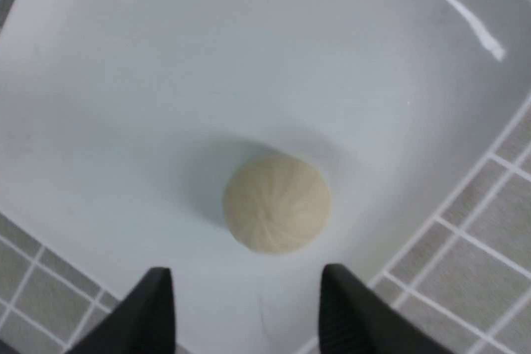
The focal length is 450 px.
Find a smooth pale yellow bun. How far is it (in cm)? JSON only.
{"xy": [277, 198], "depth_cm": 20.7}
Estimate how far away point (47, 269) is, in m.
0.29
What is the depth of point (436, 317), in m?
0.24
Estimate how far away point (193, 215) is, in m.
0.26
